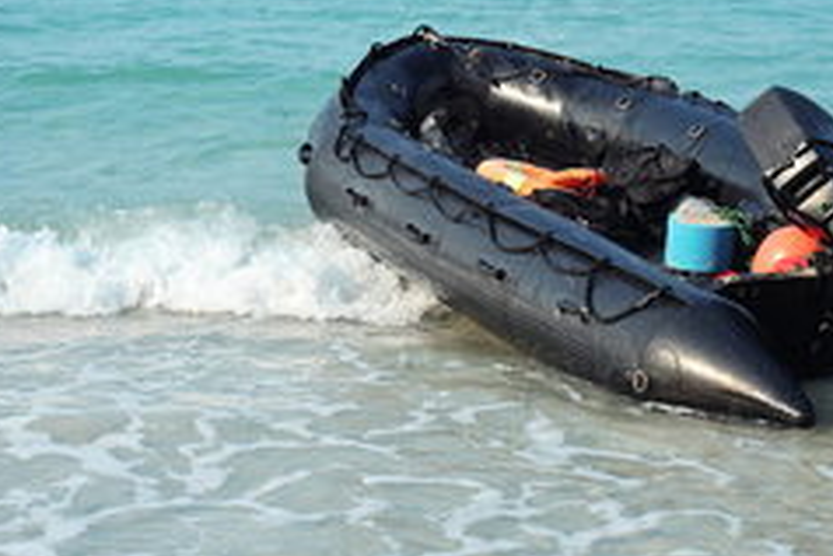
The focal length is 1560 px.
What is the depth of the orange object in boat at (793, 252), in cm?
609.4
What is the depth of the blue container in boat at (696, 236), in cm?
621.1
